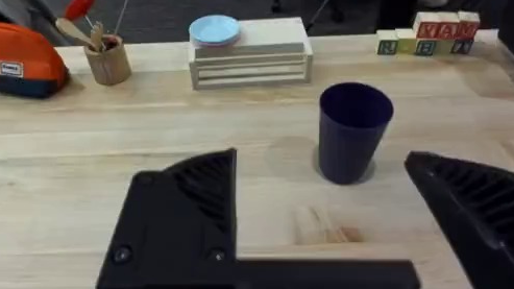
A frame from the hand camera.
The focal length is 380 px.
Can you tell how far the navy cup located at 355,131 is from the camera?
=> 37.2 centimeters.
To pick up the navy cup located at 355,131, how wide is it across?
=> 6.3 centimeters.
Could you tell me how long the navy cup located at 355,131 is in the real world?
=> 11.6 centimeters.
